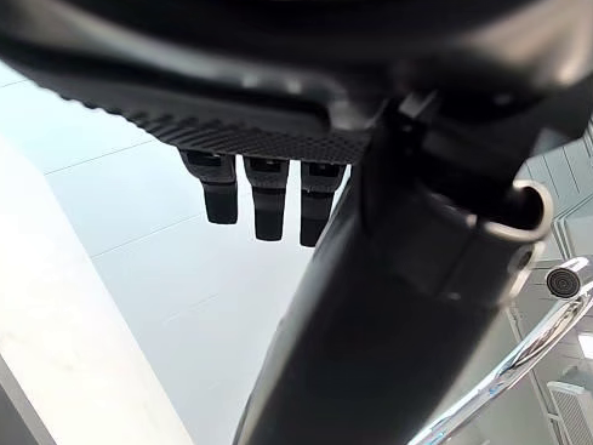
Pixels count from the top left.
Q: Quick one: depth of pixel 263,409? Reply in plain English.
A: Judging by eye, pixel 263,409 is 0.073 m from the camera.
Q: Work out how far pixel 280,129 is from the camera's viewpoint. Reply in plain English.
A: Relative to the camera, pixel 280,129 sits at a depth of 0.064 m.
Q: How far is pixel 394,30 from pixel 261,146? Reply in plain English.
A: The direct distance between pixel 394,30 and pixel 261,146 works out to 0.040 m.
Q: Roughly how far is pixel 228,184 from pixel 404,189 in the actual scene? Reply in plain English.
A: distance from pixel 228,184 to pixel 404,189 is roughly 0.106 m
